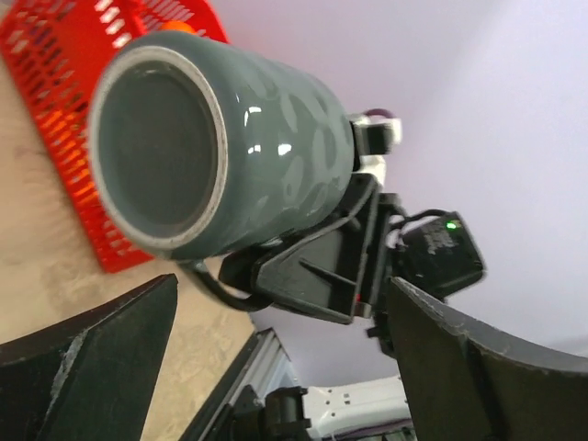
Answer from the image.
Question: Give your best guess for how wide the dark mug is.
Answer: 8.3 cm

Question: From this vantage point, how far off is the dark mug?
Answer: 11.9 cm

